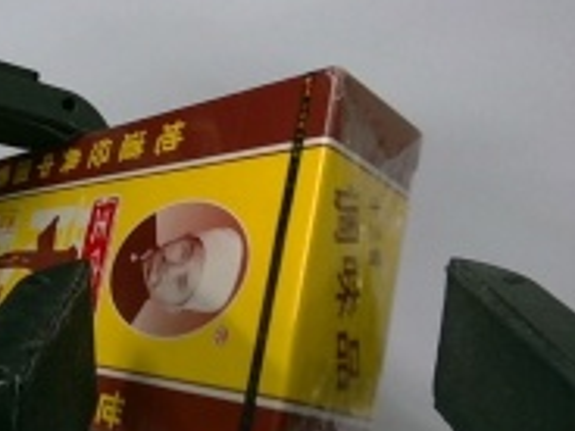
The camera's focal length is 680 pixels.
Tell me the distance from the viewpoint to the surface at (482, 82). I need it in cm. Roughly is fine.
21 cm
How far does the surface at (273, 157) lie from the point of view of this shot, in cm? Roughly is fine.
10 cm
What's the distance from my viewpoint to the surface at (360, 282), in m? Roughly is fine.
0.10 m
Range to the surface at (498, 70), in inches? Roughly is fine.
8 in
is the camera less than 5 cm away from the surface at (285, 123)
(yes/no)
no
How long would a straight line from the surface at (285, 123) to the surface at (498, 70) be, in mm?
130 mm
